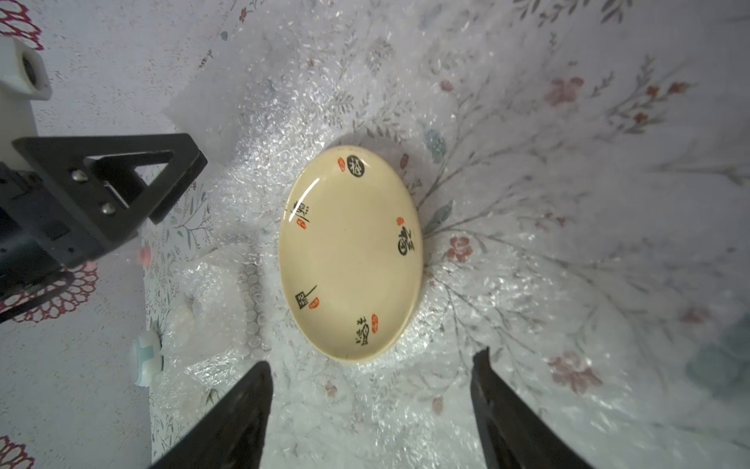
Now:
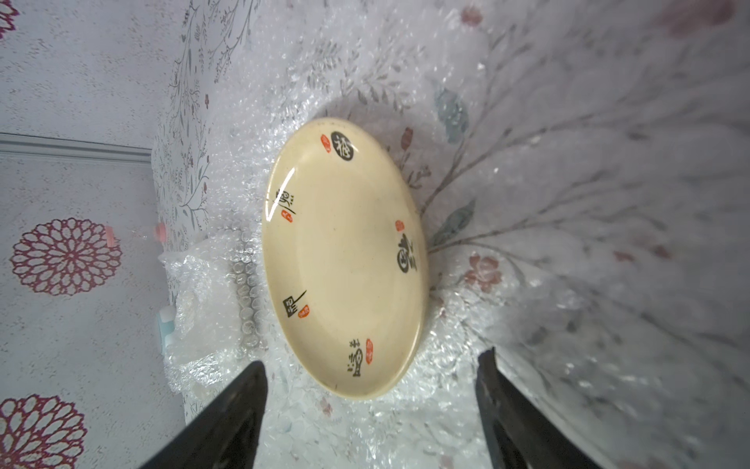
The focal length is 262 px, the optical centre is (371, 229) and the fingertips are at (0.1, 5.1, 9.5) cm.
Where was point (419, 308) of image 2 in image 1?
[416, 280]
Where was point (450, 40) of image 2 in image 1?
[434, 100]
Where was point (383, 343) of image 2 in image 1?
[387, 315]
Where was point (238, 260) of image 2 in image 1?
[250, 263]
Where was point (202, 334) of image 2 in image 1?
[204, 340]
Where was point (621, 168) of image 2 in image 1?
[535, 175]
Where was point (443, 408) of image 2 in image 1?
[434, 356]
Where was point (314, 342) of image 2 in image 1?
[325, 326]
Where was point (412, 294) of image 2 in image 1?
[411, 270]
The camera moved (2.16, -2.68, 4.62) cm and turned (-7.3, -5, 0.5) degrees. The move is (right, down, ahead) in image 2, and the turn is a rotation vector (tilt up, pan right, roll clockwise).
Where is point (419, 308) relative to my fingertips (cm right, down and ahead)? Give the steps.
Match in image 1: (416, 280)
Lens distortion: small
Corrected for the turn = (416, 280) rotated by (7.3, 5, -0.5) degrees = (439, 246)
Shift in y = 246 − 308 = -62 px
Pixels from centre = 246 − 229 = 17 px
Depth = (focal length × move down − pixels from centre × move ahead) / shift = (262 × (-2.68) − 17 × 4.62) / (-62) = (-702.16 − 78.54) / (-62) = -780.7 / (-62) = 12.6 cm
Right of the camera ≈ 2.3 cm
Down from the camera ≈ 3.5 cm
From the fingertips = (right, down, depth) − fingertips = (2.3, 3.5, 12.6) − (0.1, 5.1, 9.5) = (2.2, -1.6, 3.1) cm
Between the fingers? no
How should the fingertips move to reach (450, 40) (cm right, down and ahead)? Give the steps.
Match in image 1: (434, 100)
Lens distortion: small
Corrected for the turn = (434, 100) rotated by (7.3, 5, -0.5) degrees = (463, 51)
Shift in x = 463 − 450 = 13 px
Pixels from centre = 463 − 371 = 92 px
Depth = (focal length × move right − pixels from centre × move ahead) / shift = (262 × 2.16 − 92 × 4.62) / 13 = (565.92 − 425.04) / 13 = 140.88 / 13 = 10.8 cm
Right of the camera ≈ 3.2 cm
Down from the camera ≈ -7.3 cm
From the fingertips = (right, down, depth) − fingertips = (3.2, -7.3, 10.8) − (0.1, 5.1, 9.5) = (3.1, -12.4, 1.3) cm
Between the fingers? no
